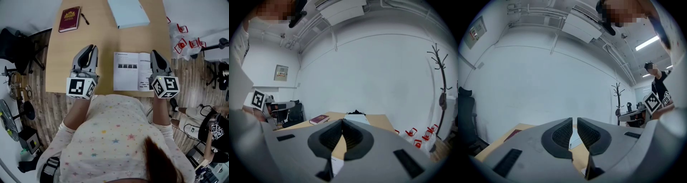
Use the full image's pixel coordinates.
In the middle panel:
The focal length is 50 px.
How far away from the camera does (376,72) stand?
67.3 centimetres

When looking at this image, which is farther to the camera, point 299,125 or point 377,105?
point 377,105

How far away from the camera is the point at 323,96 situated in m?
1.127

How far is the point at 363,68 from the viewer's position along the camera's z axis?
76.1 cm

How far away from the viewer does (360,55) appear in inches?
30.29

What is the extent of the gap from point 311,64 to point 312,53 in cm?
43.3

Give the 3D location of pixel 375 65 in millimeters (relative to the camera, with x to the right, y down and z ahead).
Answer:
(485, -403, 673)

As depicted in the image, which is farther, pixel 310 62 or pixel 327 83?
pixel 310 62

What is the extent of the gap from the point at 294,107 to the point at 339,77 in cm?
170.3

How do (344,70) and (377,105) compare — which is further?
(344,70)

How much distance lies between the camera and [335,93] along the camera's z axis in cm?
98.5

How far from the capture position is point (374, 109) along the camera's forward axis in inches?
27.45

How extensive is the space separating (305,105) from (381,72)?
212.6cm

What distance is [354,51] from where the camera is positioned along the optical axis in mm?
806

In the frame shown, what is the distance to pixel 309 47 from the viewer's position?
1471mm

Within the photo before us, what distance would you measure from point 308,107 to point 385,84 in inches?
74.93

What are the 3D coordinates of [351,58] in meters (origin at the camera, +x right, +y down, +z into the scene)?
(0.156, -0.583, 0.836)
